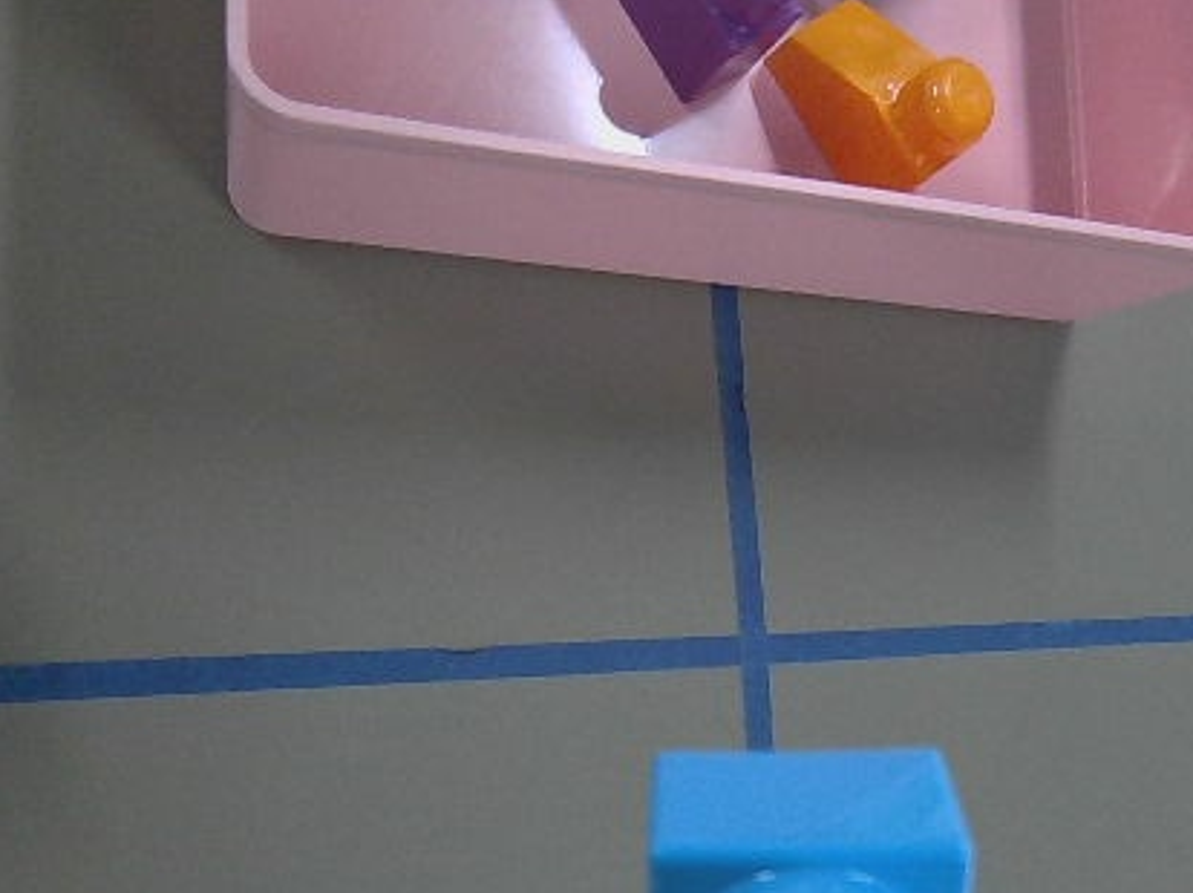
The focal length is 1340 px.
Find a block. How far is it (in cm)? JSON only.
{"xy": [888, 108], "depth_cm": 42.7}
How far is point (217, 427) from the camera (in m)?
0.371
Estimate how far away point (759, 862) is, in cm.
13.1
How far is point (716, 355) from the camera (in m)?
0.438
